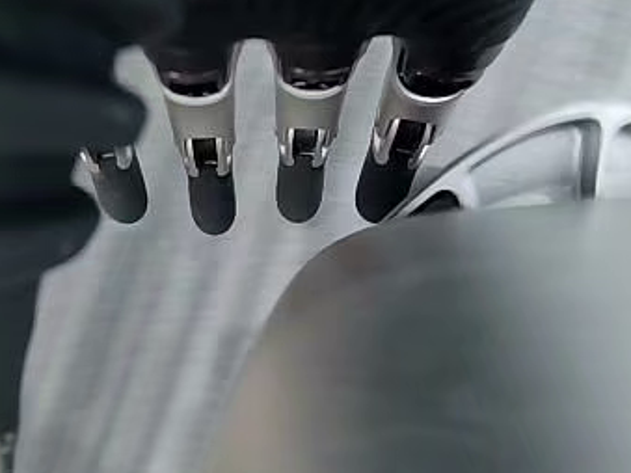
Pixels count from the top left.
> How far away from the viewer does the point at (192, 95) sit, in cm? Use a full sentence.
The camera's distance to the point at (192, 95) comes out to 15.7 cm.
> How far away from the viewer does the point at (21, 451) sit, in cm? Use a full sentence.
The camera's distance to the point at (21, 451) comes out to 56.9 cm.
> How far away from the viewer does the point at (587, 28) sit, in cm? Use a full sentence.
The camera's distance to the point at (587, 28) comes out to 64.0 cm.
